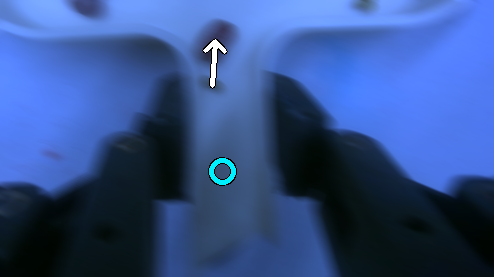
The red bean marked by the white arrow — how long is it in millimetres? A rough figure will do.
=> That's around 16 millimeters.
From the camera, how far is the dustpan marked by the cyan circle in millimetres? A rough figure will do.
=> Its depth is about 100 millimeters.
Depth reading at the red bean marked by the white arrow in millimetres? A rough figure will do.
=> Its depth is about 96 millimeters.
